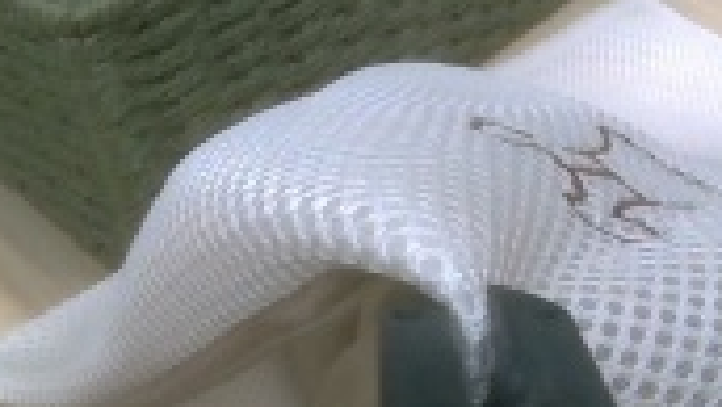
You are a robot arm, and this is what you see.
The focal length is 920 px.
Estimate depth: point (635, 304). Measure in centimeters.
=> Close to 12.9 cm.
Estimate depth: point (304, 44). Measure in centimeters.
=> Close to 34.2 cm.
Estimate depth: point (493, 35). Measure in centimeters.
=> Close to 43.5 cm.
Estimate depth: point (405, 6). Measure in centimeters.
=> Close to 37.5 cm.
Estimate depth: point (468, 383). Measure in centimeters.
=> Close to 8.5 cm.
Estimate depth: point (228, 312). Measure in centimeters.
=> Close to 14.9 cm.
